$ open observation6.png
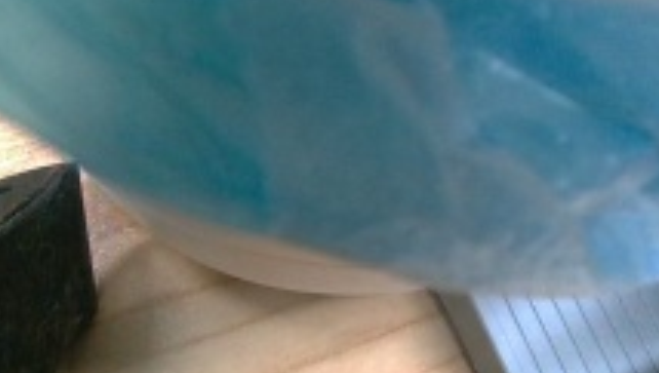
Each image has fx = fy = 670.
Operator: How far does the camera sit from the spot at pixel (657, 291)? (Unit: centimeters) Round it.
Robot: 9
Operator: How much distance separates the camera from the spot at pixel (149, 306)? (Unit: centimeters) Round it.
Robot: 10
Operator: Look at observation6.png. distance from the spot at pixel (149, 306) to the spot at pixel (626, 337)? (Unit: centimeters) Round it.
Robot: 7
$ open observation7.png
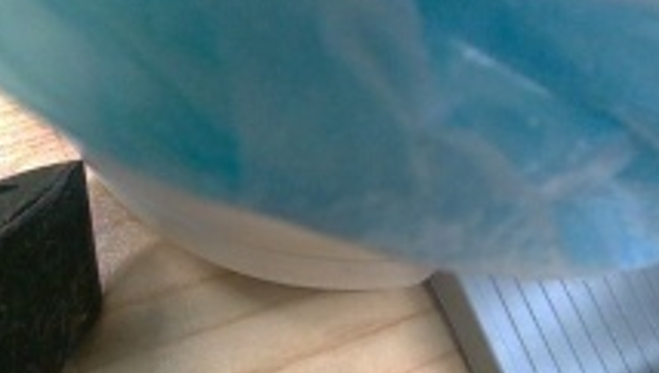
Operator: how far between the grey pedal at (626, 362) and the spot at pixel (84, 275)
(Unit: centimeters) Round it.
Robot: 8
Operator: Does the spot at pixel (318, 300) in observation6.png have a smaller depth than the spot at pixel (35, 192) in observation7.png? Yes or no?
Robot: No.
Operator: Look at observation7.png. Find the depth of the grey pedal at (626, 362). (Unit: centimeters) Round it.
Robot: 10
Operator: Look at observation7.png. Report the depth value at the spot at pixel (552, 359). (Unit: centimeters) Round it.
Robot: 10
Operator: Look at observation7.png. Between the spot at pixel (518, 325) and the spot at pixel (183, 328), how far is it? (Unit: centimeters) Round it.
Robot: 5
